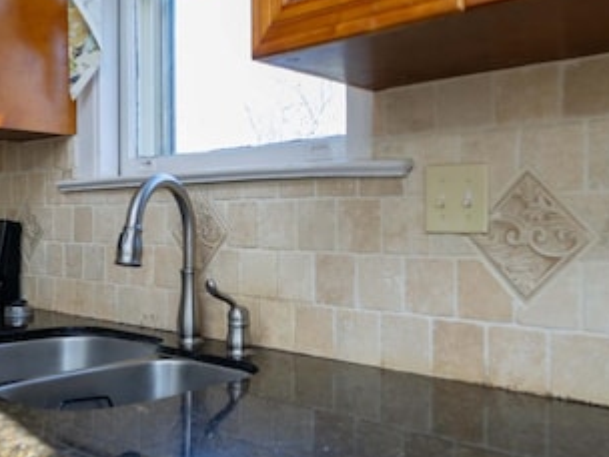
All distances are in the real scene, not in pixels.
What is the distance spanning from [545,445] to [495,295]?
31cm

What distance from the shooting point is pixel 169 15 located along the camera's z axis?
1899mm

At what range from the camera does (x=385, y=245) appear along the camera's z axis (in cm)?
120

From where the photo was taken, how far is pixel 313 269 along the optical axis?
4.33 ft

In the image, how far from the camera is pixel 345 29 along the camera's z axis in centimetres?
86

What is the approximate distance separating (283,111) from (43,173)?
2.88ft

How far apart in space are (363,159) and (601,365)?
1.78 feet

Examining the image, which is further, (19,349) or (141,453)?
(19,349)

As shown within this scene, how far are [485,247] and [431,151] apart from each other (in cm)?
19

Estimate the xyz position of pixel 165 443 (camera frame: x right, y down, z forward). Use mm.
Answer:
(-165, 256, 798)

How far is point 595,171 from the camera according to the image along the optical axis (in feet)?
3.12

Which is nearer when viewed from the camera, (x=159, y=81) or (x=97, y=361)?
(x=97, y=361)

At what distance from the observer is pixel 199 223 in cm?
155

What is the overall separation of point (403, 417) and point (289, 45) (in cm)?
53

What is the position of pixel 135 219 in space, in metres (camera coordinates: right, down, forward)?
(-0.31, -0.02, 1.22)

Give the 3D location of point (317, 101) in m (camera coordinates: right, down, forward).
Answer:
(0.03, -0.28, 1.48)

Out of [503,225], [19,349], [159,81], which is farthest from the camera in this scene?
[159,81]

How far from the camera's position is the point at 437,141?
1135 millimetres

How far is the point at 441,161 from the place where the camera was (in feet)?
3.70

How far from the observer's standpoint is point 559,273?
0.98m

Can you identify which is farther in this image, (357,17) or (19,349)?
(19,349)

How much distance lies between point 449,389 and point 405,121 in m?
0.46

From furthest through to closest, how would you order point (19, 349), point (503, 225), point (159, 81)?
point (159, 81)
point (19, 349)
point (503, 225)
